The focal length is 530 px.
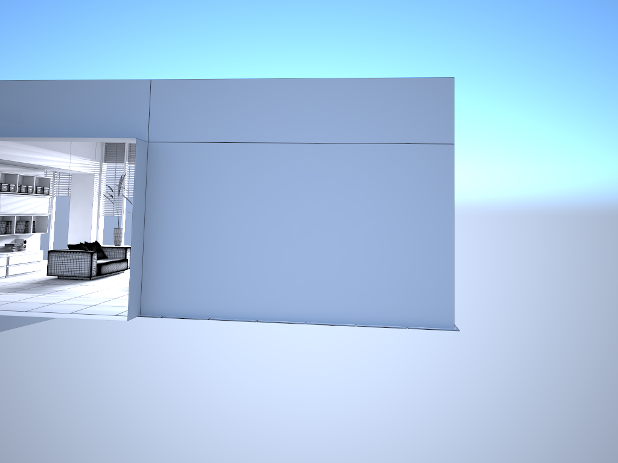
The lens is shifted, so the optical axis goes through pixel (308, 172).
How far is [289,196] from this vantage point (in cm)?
668

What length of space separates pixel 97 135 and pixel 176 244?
1.80m

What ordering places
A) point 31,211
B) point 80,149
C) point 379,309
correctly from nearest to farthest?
1. point 379,309
2. point 31,211
3. point 80,149

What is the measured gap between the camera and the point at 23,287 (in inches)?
352

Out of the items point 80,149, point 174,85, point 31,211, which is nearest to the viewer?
point 174,85

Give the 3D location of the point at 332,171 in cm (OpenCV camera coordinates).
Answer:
(29, -1, 665)

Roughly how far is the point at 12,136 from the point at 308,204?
4101mm

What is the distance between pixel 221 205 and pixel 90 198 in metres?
7.75

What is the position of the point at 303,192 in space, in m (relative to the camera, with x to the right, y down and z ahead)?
(-0.06, 0.25, 6.66)

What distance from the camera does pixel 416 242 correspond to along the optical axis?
6464 millimetres

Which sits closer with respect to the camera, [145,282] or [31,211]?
[145,282]

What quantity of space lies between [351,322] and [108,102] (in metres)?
4.23

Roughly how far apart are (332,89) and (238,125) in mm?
1288

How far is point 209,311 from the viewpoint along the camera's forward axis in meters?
6.67

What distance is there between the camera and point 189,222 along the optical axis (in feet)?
22.3

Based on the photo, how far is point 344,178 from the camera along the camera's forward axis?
21.7ft

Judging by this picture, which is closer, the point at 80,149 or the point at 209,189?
the point at 209,189

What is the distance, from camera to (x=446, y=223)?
6442 mm

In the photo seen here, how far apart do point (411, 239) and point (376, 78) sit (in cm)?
204

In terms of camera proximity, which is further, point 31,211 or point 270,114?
point 31,211

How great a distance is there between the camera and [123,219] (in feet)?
43.8

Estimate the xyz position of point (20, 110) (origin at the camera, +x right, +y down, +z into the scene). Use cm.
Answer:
(-389, -83, 717)

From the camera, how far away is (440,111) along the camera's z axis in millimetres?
6559
